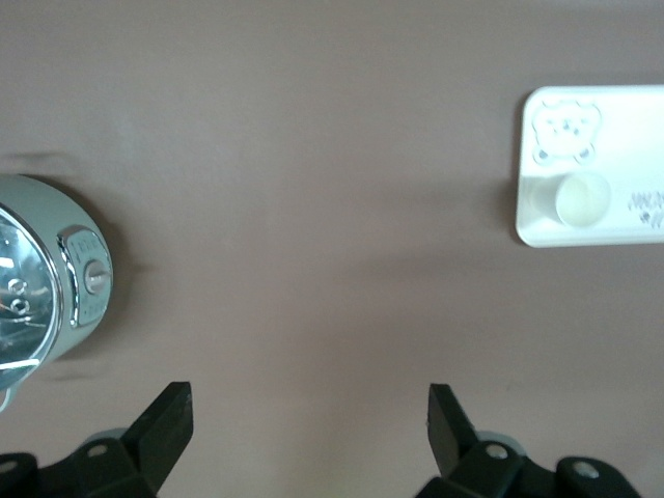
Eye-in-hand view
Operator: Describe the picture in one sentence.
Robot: Two black gripper fingers reach over a plain pale surface with a rounded light-coloured appliance with a knob on the left and a white tray with a bear drawing and a small white cup on the right.
Operator: what's the real distance the point at (304, 76) to the point at (119, 261)
Robot: 14.2 inches
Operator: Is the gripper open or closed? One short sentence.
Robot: The gripper is open.
Operator: How much is the distance from the point at (497, 81) to the point at (303, 364)?
Robot: 19.4 inches
Operator: What's the length of the vector from the tray located at (633, 125) to the point at (628, 362)?
Robot: 14.9 inches
Operator: From the camera, how far is the point at (497, 81)?
Robot: 21.7 inches
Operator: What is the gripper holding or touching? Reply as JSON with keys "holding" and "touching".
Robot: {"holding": null, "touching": null}
